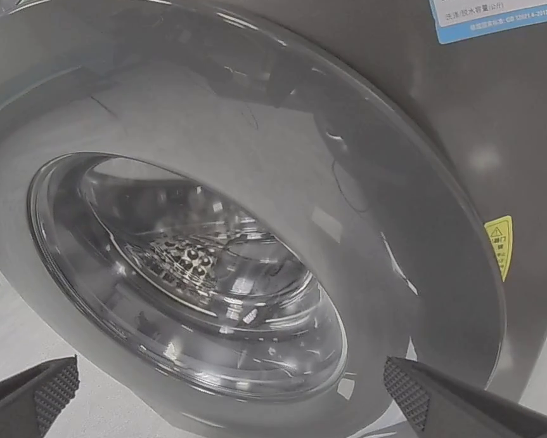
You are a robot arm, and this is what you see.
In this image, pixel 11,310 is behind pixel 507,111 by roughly 122.8 centimetres.
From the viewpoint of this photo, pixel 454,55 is 12.2 centimetres away.
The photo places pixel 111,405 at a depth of 73.8 centimetres.
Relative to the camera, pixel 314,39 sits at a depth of 13.3 centimetres.
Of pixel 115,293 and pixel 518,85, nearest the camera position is pixel 518,85.
